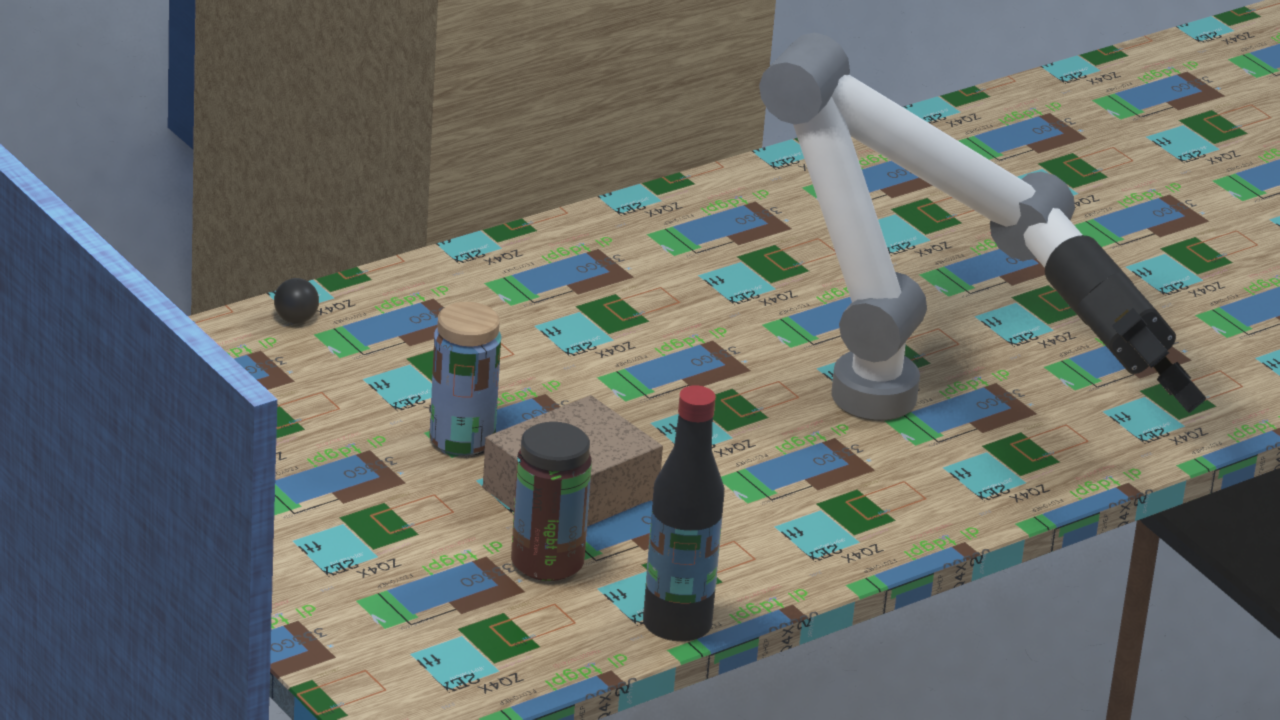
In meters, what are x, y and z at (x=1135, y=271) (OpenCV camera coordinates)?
(0.489, -0.087, 4.261)

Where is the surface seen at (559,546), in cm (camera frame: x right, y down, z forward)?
(-6.9, 16.1, 372.4)

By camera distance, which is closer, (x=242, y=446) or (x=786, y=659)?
(x=242, y=446)

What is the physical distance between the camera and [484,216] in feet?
16.962

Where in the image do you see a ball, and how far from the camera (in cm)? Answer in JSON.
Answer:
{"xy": [296, 300], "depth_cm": 404.8}

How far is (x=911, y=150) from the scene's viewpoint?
155.33 inches

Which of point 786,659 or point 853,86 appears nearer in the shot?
point 853,86

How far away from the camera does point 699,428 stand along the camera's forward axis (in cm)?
358.9

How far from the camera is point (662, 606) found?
367.2 cm

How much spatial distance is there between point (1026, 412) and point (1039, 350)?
0.113 metres

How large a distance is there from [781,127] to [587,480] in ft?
8.916

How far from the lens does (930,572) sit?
380.1 cm

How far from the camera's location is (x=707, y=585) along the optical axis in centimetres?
366.7

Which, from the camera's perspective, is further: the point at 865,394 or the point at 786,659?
the point at 786,659

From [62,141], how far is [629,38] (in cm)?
131.6

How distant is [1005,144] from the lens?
175.62 inches

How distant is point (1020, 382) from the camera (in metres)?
4.074

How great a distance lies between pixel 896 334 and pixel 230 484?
0.865 metres

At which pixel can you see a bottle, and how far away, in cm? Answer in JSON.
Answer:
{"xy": [685, 527], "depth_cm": 362.4}
